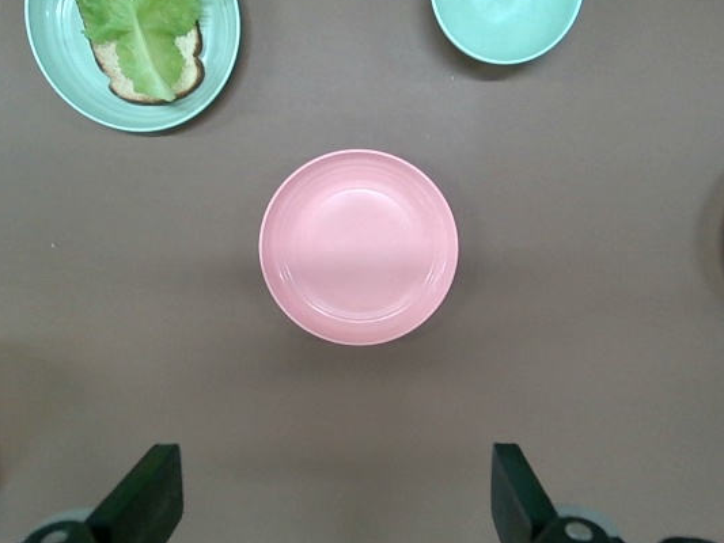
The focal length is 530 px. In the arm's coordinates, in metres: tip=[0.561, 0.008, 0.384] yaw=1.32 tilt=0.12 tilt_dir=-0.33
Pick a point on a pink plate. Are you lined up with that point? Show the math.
Pink plate: pixel (359, 247)
Where the gripper would land: (364, 239)
Offset right in the image: about -0.005 m
Offset up in the image: about -0.008 m
Image right, in the arm's axes = (cos(yaw), sin(yaw)) = (cos(1.32), sin(1.32)) = (0.248, 0.969)
Image up, in the arm's axes = (-sin(yaw), cos(yaw)) = (-0.969, 0.248)
Move = offset right * image right + offset up * image up = -0.005 * (0.248, 0.969) + (-0.008) * (-0.969, 0.248) = (0.007, -0.007) m
Target = tip + move = (0.561, 0.008) + (0.007, -0.007) = (0.568, 0.001) m
Distance to move = sqrt(0.007^2 + (-0.007)^2) = 0.010 m
Lined up (within 0.02 m)? 0.010 < 0.02, so yes
